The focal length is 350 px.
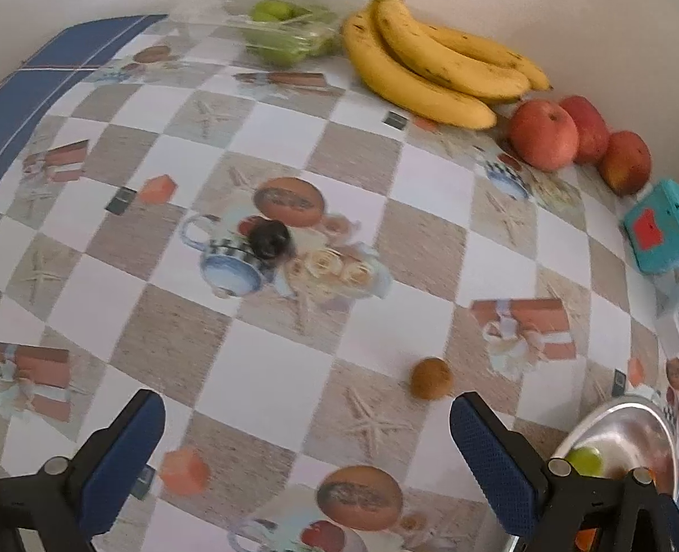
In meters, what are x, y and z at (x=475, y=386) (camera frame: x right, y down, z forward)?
(0.091, 0.071, 0.208)

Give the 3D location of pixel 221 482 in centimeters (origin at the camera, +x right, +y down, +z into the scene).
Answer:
(-6.6, 11.9, 16.5)

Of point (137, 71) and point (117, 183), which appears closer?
point (117, 183)

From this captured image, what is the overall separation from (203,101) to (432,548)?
0.399m

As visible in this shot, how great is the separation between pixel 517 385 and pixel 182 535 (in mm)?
239

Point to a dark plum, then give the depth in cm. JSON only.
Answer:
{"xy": [270, 238], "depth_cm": 20.9}

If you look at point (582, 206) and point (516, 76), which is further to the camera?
point (582, 206)

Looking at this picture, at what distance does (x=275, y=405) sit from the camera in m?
0.189

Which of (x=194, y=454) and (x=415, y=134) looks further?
(x=415, y=134)

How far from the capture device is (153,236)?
0.726 feet

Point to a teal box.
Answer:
(666, 227)

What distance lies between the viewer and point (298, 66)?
0.318 metres

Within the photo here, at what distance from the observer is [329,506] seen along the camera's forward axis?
0.168 m

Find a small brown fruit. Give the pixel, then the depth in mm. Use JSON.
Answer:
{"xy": [430, 377], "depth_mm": 186}

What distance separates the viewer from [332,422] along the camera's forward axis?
0.189m

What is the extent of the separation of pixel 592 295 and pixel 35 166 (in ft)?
1.784

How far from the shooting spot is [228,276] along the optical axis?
217 mm

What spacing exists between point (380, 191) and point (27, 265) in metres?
0.295

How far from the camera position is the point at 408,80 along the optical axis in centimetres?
27.8

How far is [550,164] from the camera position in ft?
0.908
